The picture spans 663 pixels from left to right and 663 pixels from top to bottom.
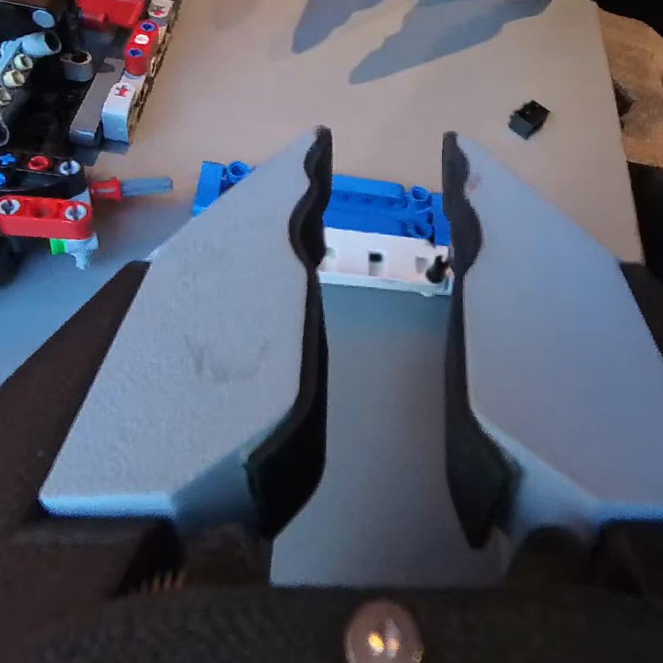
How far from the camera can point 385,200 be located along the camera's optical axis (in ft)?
0.726

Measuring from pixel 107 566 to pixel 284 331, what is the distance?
1.25 inches

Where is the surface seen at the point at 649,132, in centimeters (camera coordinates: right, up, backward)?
(73.7, 45.8, -136.0)

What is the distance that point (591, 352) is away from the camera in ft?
0.260

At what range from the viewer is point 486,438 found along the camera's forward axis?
0.237ft

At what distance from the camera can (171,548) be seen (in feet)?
0.234

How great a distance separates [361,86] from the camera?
261 millimetres

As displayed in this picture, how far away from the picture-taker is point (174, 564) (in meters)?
0.073

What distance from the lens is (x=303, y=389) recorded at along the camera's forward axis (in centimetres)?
7.9

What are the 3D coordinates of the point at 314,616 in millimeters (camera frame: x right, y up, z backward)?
(-1, -22, -58)

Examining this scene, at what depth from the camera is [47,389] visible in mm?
81

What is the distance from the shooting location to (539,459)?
70 mm

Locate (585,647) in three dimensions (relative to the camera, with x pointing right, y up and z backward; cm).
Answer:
(2.0, -2.4, -5.4)
